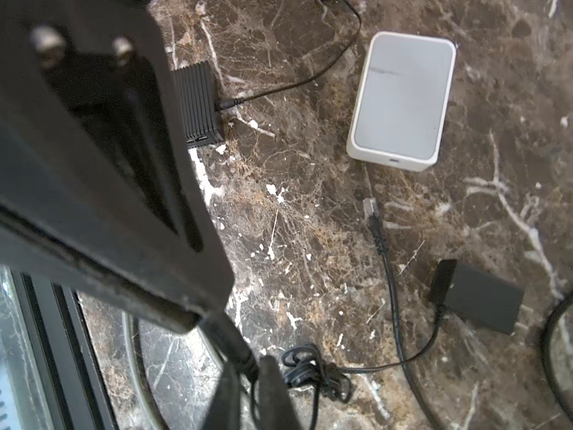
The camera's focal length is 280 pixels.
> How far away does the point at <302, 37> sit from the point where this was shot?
28.5 cm
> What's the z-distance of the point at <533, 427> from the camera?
24.2 cm
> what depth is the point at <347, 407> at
24.4 cm
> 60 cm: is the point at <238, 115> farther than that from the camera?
no
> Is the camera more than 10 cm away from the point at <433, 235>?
yes
